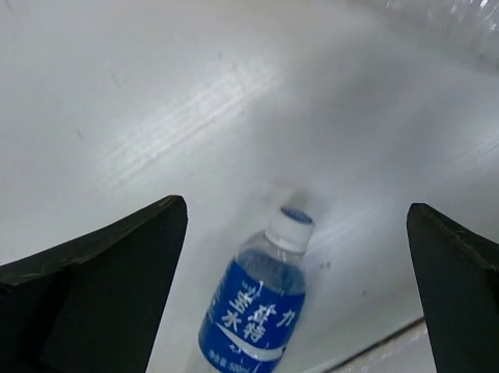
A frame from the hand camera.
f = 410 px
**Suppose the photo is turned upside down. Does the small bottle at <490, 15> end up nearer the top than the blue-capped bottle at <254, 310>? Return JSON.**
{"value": "no"}

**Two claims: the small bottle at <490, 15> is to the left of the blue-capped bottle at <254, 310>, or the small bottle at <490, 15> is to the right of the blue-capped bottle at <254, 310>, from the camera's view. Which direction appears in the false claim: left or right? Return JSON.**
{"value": "left"}

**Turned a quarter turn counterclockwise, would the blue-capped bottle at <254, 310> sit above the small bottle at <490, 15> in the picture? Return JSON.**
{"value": "no"}

